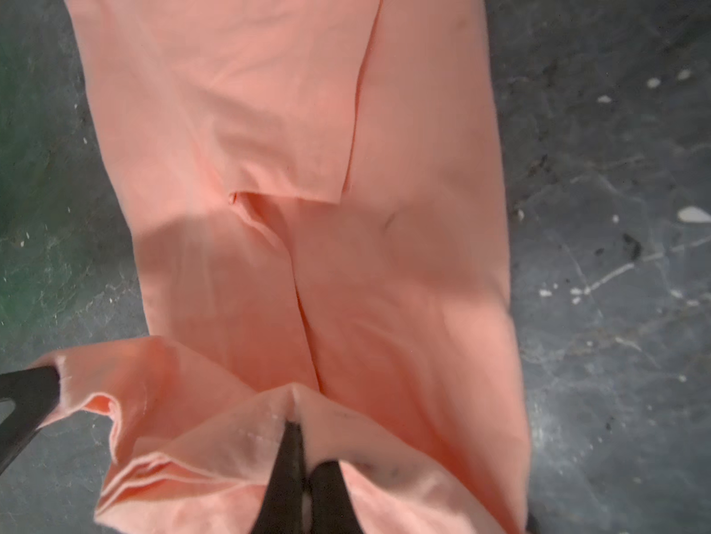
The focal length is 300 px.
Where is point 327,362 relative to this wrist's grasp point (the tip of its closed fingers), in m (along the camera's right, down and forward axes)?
(0.000, -0.003, 0.065)

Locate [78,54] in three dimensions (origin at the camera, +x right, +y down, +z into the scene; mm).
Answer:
(-196, -142, 184)

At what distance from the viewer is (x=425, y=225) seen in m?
0.137

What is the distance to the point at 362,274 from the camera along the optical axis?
147mm

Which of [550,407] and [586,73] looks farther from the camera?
[550,407]

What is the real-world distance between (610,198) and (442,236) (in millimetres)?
62

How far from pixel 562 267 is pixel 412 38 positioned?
0.109 meters

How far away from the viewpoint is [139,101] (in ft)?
0.547

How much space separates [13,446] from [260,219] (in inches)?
5.36

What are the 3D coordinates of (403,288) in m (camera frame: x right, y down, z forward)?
(0.021, 0.009, 0.143)

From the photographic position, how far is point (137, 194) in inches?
7.09

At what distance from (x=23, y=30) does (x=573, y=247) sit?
1.265 ft

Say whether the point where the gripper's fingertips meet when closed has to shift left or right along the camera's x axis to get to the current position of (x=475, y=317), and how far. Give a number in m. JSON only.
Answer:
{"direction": "right", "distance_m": 0.065}

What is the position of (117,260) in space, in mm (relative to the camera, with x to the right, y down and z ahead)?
(-186, -5, 206)

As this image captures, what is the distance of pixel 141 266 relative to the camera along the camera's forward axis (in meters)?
0.191

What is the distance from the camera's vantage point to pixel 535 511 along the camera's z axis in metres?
0.158

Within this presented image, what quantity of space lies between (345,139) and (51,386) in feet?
0.539

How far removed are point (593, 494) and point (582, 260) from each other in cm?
9.9

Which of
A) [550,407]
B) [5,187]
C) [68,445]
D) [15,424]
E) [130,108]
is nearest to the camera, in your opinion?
[15,424]

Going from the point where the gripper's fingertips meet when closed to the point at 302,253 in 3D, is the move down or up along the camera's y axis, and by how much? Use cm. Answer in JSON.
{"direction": "up", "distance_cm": 5.7}

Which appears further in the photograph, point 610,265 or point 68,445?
point 68,445

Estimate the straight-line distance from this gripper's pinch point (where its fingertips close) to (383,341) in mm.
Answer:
65

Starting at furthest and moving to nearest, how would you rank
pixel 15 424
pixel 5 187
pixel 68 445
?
pixel 68 445 > pixel 5 187 > pixel 15 424

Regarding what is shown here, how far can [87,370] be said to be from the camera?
4.50 inches

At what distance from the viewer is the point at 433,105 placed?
0.132 m

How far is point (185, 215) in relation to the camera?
0.557 feet

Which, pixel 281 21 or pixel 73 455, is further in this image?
pixel 73 455
